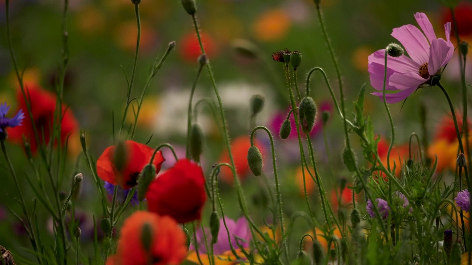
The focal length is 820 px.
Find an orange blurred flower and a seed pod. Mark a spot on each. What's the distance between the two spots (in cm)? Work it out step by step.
Orange blurred flower: pixel (238, 158), depth ≈ 86.2 cm
Seed pod: pixel (196, 142), depth ≈ 44.7 cm
Difference in the image plane ≈ 3.2 cm
Depth difference = 86.2 − 44.7 = 41.5 cm
Distance = √(difference in the image plane² + depth difference²) = √(3.2² + 41.5²) = 41.6 cm
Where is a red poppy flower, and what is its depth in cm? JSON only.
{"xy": [41, 117], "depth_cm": 71.7}
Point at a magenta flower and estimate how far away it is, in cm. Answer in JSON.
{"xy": [413, 64], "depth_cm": 50.1}
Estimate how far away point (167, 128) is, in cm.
107.7
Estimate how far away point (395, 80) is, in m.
0.48
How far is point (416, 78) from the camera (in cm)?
47.7
